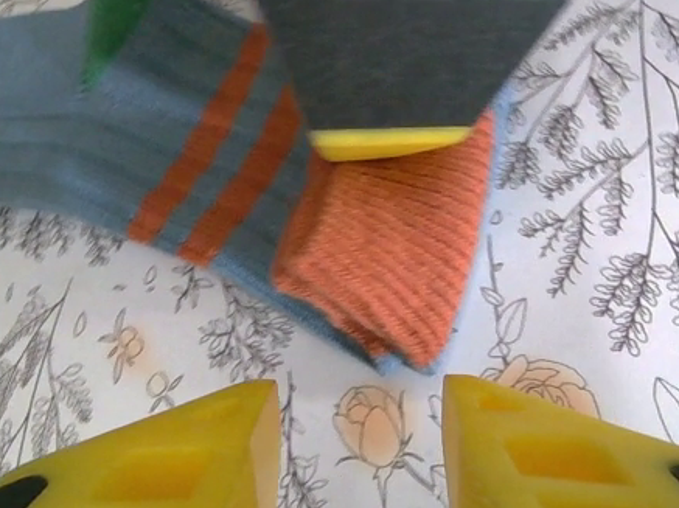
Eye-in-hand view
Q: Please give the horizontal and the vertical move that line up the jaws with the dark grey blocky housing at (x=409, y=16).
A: 0.9 cm to the right / 5.3 cm up
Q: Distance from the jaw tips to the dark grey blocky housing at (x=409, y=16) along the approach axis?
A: about 3.6 cm
